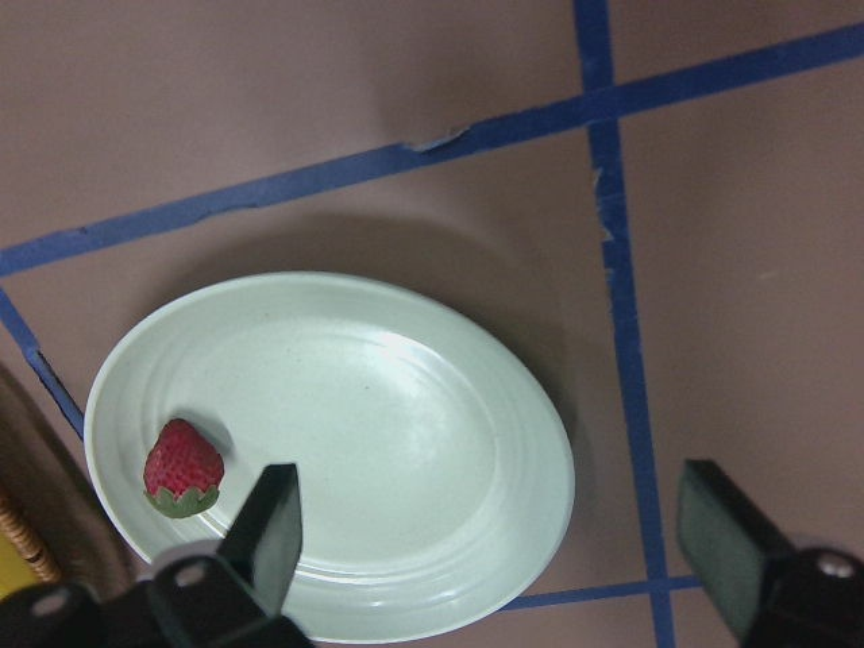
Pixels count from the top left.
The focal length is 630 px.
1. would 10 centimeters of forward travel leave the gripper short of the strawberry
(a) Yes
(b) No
b
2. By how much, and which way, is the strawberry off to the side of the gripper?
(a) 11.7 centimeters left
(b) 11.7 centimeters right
a
